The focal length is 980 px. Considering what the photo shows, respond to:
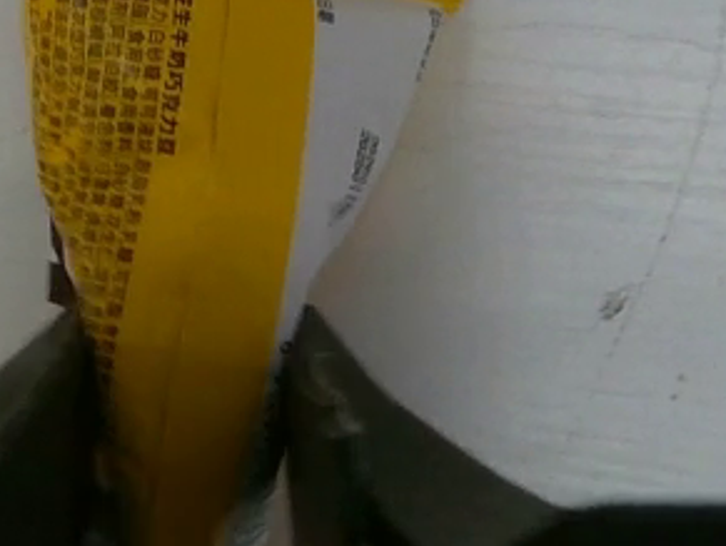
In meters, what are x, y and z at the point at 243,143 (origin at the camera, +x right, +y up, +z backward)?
(-0.015, 0.017, -0.124)

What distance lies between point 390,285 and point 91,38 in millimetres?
58

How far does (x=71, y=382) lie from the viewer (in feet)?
0.364

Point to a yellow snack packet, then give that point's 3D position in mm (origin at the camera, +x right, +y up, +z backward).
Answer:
(205, 210), at (-20, 8, -123)

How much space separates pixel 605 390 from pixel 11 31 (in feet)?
0.346

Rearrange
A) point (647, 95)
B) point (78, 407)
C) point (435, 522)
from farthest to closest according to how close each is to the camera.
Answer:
1. point (647, 95)
2. point (78, 407)
3. point (435, 522)

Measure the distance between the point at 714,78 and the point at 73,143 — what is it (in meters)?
0.089

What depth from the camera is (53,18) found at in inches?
4.76

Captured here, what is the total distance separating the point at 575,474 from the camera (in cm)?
15.2

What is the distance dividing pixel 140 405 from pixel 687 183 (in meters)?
0.083

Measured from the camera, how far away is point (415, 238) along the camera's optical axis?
0.486 feet

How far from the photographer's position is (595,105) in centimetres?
14.4

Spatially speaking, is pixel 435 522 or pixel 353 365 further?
pixel 353 365

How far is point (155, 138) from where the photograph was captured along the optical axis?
0.122m

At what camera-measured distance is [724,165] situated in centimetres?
14.4

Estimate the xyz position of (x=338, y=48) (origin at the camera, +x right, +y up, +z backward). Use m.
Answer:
(-0.003, 0.030, -0.129)

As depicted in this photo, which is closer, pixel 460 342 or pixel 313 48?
pixel 313 48

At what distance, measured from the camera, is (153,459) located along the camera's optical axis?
0.420 feet
